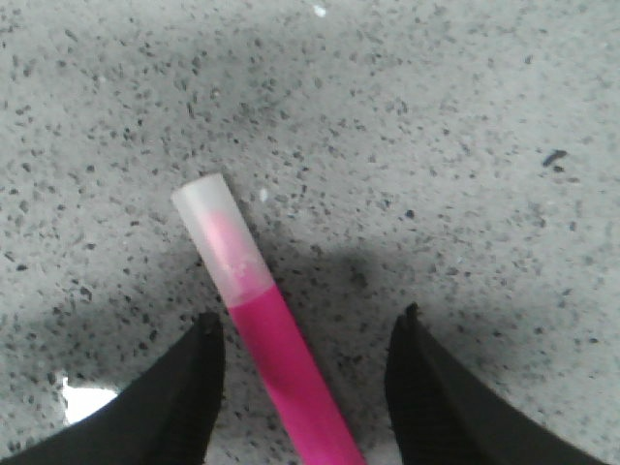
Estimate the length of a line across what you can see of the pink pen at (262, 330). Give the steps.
Actual size: about 1.5 cm
Edge pixels: (244, 340), (292, 316)
Apparent size = sqrt((292 - 244)^2 + (340 - 316)^2) = 54 px
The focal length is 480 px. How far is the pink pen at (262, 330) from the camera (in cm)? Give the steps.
Distance from the camera = focal length * actual size / apparent size = 480 * 1.5 / 54 = 13.3 cm
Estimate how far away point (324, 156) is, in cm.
14.9
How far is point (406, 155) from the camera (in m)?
0.152
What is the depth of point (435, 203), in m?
0.153
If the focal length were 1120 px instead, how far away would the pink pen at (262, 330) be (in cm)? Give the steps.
Distance from the camera = focal length * actual size / apparent size = 1120 * 1.5 / 54 = 31.1 cm
